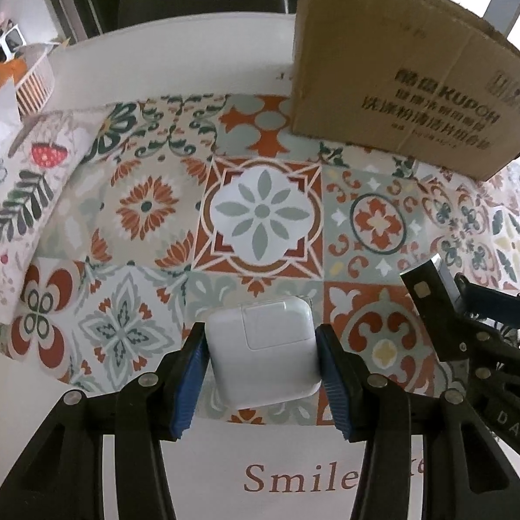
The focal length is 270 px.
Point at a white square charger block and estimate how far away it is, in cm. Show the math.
Pixel: (261, 347)
Edge pixels: (212, 362), (316, 344)
Size in pixels = √((316 - 212)² + (362 - 344)²) = 106 px
Actual size ≈ 4.1 cm
Depth = focal length × actual size / size in pixels = 270 × 4.1 / 106 = 10.4 cm
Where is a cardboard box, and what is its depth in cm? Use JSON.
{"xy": [397, 69], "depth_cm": 12.9}
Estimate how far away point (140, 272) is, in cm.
18.1
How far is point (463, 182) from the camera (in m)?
0.216
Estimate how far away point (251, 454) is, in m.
0.145
